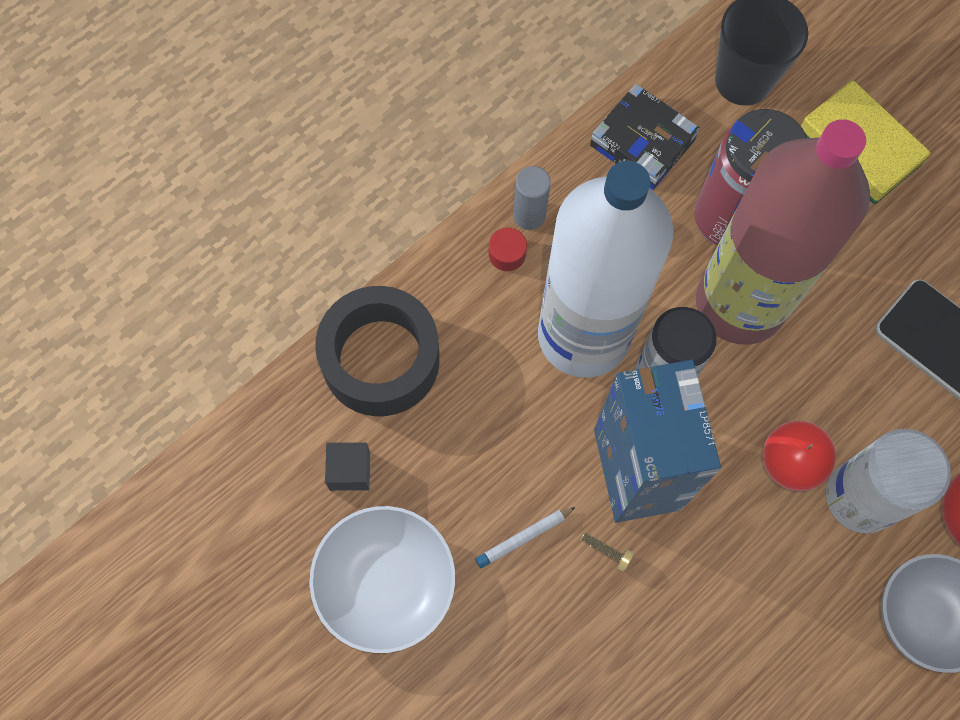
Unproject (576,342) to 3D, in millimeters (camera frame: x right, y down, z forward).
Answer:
(82, -15, 968)

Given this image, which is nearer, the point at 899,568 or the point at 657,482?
the point at 657,482

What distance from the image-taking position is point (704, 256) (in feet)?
3.58

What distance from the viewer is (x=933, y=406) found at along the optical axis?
1048mm

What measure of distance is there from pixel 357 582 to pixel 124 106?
4.258 ft

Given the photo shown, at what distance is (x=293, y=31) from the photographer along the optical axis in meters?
2.04

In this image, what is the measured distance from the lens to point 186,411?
1.82m

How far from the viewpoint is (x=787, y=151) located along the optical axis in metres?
0.84

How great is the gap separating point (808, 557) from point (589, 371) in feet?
0.83

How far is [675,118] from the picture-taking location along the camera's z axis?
110.7 centimetres

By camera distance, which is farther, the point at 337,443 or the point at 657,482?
the point at 337,443

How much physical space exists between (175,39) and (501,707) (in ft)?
4.90

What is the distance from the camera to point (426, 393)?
1.04 metres

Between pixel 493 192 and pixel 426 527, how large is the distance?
0.34 meters

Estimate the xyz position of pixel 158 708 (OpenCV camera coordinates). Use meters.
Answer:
(-0.272, 0.295, 0.959)

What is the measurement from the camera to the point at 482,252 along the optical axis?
42.99 inches

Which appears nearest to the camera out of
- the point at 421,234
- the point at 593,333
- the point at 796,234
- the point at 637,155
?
the point at 796,234
